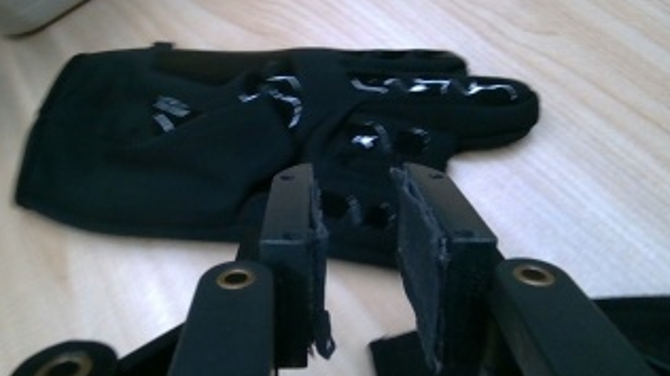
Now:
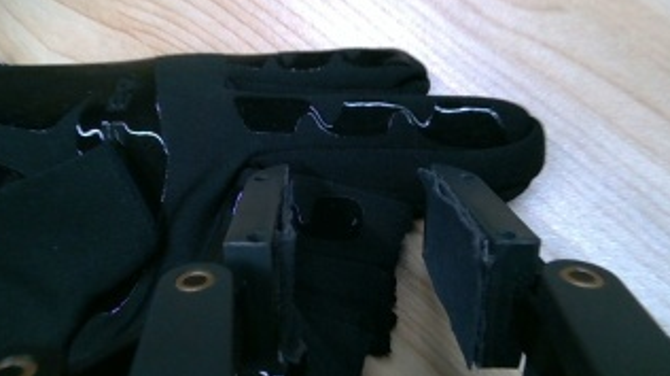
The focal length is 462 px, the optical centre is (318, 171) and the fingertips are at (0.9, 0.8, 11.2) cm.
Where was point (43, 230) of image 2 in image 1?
[221, 142]
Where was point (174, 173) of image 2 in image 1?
[307, 113]
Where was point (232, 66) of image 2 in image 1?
[343, 55]
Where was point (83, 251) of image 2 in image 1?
[246, 156]
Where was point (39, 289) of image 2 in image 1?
[216, 178]
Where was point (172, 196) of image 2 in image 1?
[303, 128]
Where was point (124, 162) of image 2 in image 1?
[272, 107]
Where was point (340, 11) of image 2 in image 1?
[409, 28]
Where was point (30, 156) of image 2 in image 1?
[210, 100]
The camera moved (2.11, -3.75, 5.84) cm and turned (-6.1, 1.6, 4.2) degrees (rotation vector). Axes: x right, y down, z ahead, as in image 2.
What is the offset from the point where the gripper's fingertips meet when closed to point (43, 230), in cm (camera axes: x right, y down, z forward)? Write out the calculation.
Match in image 1: (221, 142)
Lens distortion: small
Without the rotation = (221, 142) rotated by (6.1, -1.6, -4.2) degrees = (203, 100)
Disparity in x = 203 - 43 = 160 px
Pixels from centre = 203 - 318 = -115 px
Depth = (focal length * move right - pixels from centre * move ahead) / disparity = (462 * 2.11 - (-115) * 5.84) / 160 = (974.82 - (-671.6)) / 160 = 1646.42 / 160 = 10.3 cm
Right of the camera = (x - centre x) * depth / focal length = (43 - 318) * 10.3 / 462 = -6.1 cm
Down from the camera = (y - centre y) * depth / focal length = (230 - 171) * 10.3 / 462 = 1.3 cm
Offset = (right, down, depth) - fingertips = (-6.1, 1.3, 10.3) - (0.9, 0.8, 11.2) = (-7.0, 0.5, -0.9) cm
Between the fingers? no
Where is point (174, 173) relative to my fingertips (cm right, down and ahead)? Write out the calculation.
Match in image 1: (307, 113)
Lens distortion: small
Without the rotation = (307, 113) rotated by (6.1, -1.6, -4.2) degrees = (288, 64)
Disparity in x = 288 - 174 = 114 px
Pixels from centre = 288 - 318 = -30 px
Depth = (focal length * move right - pixels from centre * move ahead) / disparity = (462 * 2.11 - (-30) * 5.84) / 114 = (974.82 - (-175.2)) / 114 = 1150.02 / 114 = 10.1 cm
Right of the camera = (x - centre x) * depth / focal length = (174 - 318) * 10.1 / 462 = -3.1 cm
Down from the camera = (y - centre y) * depth / focal length = (173 - 171) * 10.1 / 462 = 0.0 cm
Offset = (right, down, depth) - fingertips = (-3.1, 0.0, 10.1) - (0.9, 0.8, 11.2) = (-4.0, -0.8, -1.1) cm
Between the fingers? maybe
